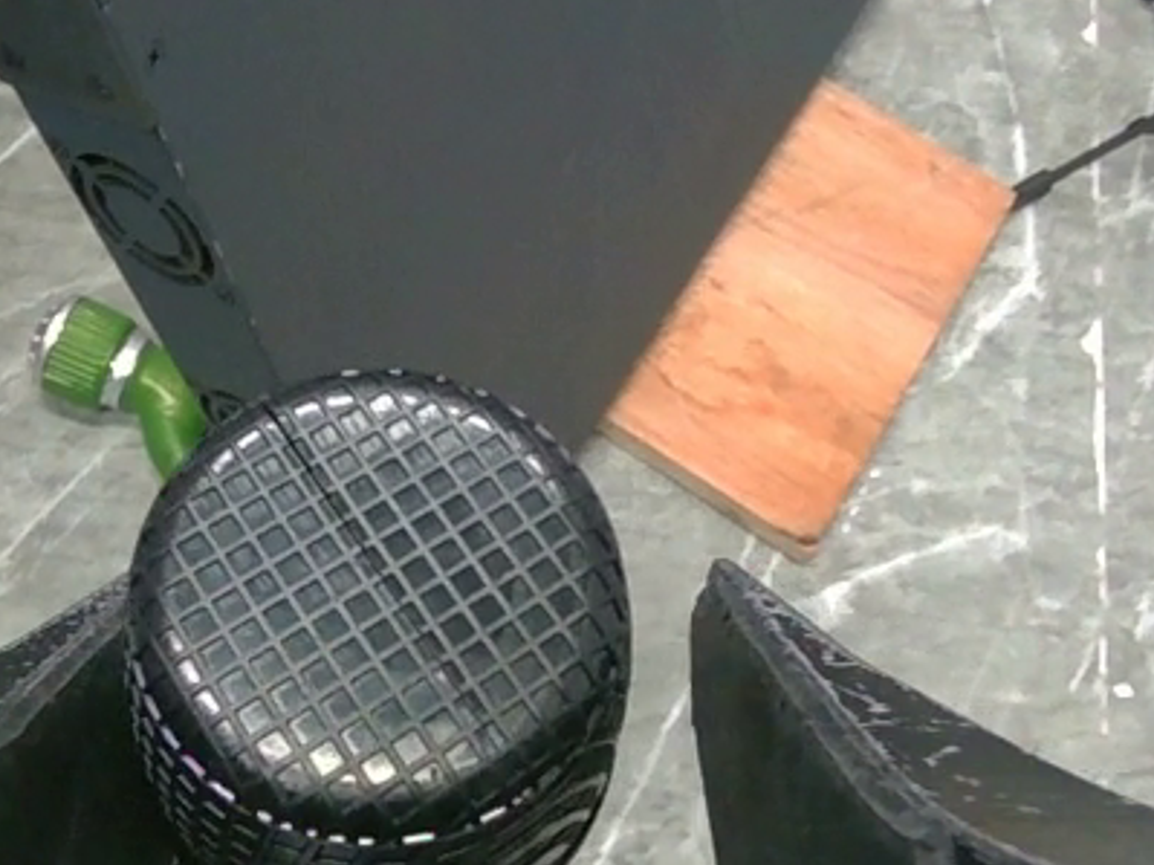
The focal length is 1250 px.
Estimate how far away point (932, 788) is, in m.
0.081
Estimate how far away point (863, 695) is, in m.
0.100
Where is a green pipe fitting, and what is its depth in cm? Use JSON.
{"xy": [99, 363], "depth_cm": 45.4}
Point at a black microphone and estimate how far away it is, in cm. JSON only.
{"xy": [380, 600], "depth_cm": 10.8}
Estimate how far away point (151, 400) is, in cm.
45.7
